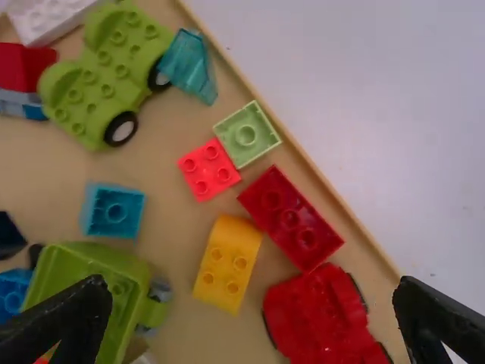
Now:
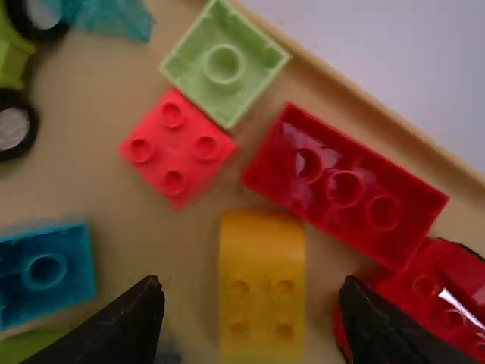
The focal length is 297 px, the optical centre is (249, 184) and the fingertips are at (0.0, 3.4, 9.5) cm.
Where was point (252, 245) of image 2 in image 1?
[231, 234]
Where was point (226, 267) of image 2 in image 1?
[213, 241]
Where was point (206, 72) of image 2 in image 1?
[236, 135]
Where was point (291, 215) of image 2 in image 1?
[258, 226]
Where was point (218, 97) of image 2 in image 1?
[239, 150]
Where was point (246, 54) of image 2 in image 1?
[260, 133]
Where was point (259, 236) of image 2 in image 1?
[236, 231]
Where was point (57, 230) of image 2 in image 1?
[131, 193]
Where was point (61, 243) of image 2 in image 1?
[128, 200]
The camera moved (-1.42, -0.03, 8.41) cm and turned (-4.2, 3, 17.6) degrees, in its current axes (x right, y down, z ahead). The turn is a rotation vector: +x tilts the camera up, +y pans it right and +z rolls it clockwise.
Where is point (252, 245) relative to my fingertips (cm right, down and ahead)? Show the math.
Match in image 1: (231, 234)
Lens distortion: small
Without the rotation = (231, 234) rotated by (4.2, -3, -17.6) degrees = (228, 218)
Parallax in y = 218 - 245 = -27 px
Pixels from centre = 218 - 184 = 34 px
Depth = (focal length · move down - pixels from centre · move ahead) / parallax = (297 · (-0.03) - 34 · 8.41) / (-27) = (-8.91 - 285.94) / (-27) = -294.85 / (-27) = 10.9 cm
Right of the camera = (x - centre x) · depth / focal length = (252 - 249) · 10.9 / 297 = 0.1 cm
Down from the camera = (y - centre y) · depth / focal length = (245 - 184) · 10.9 / 297 = 2.2 cm
From the fingertips = (right, down, depth) - fingertips = (0.1, 2.2, 10.9) - (0.0, 3.4, 9.5) = (0.1, -1.2, 1.4) cm
Between the fingers? no
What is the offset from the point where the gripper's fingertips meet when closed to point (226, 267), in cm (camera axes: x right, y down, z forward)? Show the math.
Match in image 1: (213, 241)
Lens distortion: small
Without the rotation = (213, 241) rotated by (4.2, -3, -17.6) degrees = (213, 230)
Parallax in y = 230 - 267 = -37 px
Pixels from centre = 230 - 184 = 46 px
Depth = (focal length · move down - pixels from centre · move ahead) / parallax = (297 · (-0.03) - 46 · 8.41) / (-37) = (-8.91 - 386.86) / (-37) = -395.77 / (-37) = 10.7 cm
Right of the camera = (x - centre x) · depth / focal length = (226 - 249) · 10.7 / 297 = -0.8 cm
Down from the camera = (y - centre y) · depth / focal length = (267 - 184) · 10.7 / 297 = 3.0 cm
From the fingertips = (right, down, depth) - fingertips = (-0.8, 3.0, 10.7) - (0.0, 3.4, 9.5) = (-0.8, -0.4, 1.2) cm
Between the fingers? maybe
